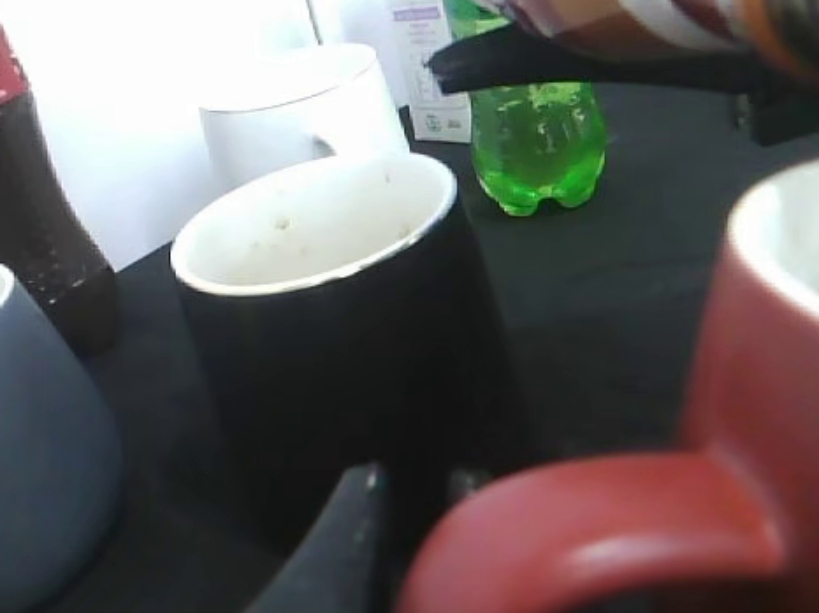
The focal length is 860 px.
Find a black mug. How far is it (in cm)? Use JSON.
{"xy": [338, 297], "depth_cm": 19.7}
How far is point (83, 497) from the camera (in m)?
0.245
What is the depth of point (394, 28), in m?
0.470
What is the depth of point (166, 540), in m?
0.252
